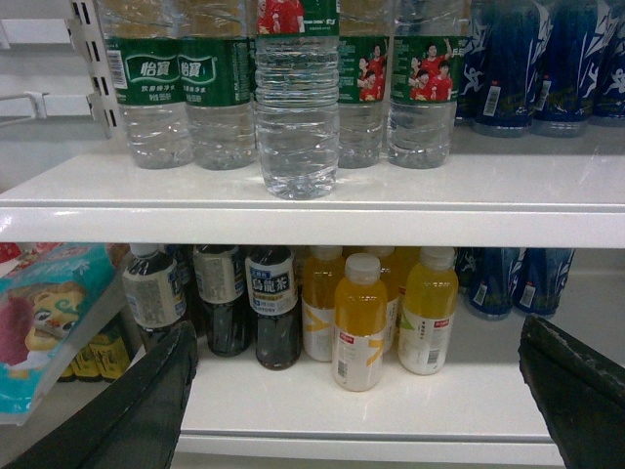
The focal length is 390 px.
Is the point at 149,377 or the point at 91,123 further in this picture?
the point at 91,123

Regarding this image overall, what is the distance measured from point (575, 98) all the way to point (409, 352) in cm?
38.2

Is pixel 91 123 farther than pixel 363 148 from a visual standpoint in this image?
Yes

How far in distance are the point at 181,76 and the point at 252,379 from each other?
0.386 metres

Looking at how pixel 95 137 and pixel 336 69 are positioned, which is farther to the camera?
pixel 95 137

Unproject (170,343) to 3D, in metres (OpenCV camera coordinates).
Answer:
(-0.034, 0.023, 0.089)

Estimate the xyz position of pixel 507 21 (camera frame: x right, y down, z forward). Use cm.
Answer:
(21.8, -26.0, 44.9)

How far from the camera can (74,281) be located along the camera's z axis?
1.837 feet

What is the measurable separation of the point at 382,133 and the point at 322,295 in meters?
0.216

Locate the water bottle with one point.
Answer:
[297, 107]

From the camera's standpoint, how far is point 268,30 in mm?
255

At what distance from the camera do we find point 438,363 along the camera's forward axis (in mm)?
524

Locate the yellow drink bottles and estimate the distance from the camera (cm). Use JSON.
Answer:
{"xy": [359, 323], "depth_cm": 45.5}

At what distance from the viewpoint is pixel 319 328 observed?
0.521 m

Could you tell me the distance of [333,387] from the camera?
521 millimetres

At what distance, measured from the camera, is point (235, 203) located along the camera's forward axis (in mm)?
317

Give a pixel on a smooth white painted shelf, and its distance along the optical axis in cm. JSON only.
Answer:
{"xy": [321, 211], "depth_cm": 30.8}

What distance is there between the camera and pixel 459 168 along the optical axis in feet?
1.270

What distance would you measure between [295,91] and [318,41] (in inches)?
1.41

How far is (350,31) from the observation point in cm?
32.7
